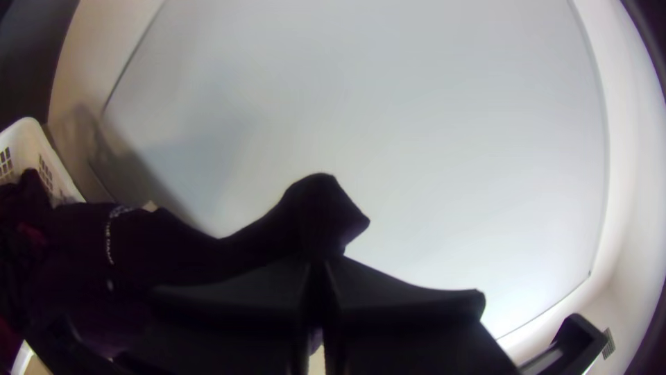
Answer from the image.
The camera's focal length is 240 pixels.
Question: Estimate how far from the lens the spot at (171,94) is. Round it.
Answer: 47 cm.

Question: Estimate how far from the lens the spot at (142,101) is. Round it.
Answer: 49 cm.

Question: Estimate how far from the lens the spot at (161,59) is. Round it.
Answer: 43 cm.

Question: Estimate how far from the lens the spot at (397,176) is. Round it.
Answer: 50 cm.

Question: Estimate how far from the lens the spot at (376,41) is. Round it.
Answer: 37 cm.

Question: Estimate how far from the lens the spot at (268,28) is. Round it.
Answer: 39 cm.

